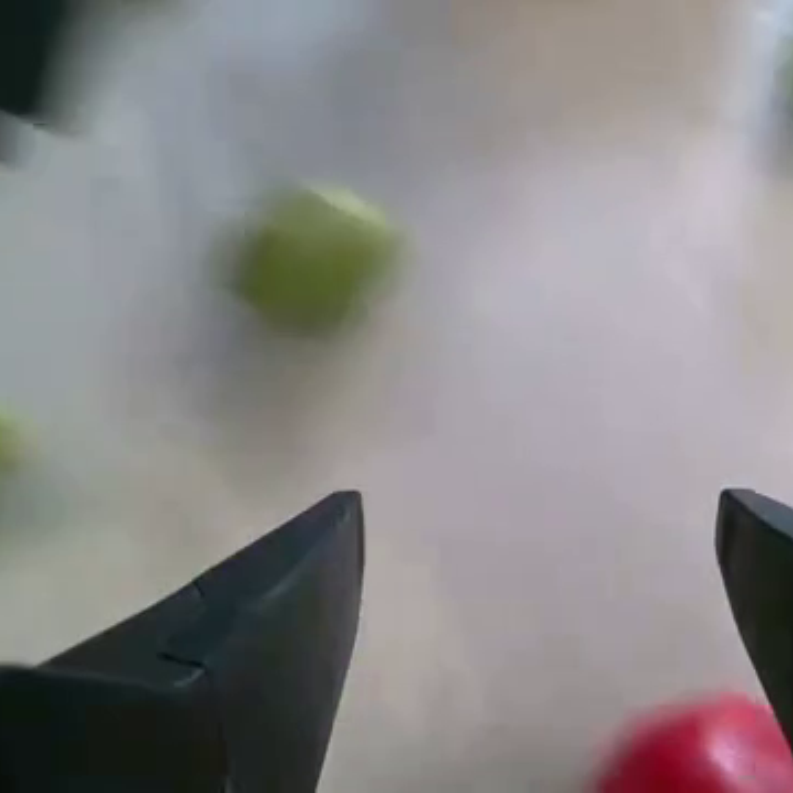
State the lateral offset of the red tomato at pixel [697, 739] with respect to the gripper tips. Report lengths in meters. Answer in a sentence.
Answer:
The lateral offset of the red tomato at pixel [697, 739] from the gripper fingertips is 0.038 meters to the right.
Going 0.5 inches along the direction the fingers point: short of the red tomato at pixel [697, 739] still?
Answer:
yep
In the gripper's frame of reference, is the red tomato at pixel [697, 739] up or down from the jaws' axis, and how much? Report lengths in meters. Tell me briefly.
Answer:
It's 0.074 meters down.
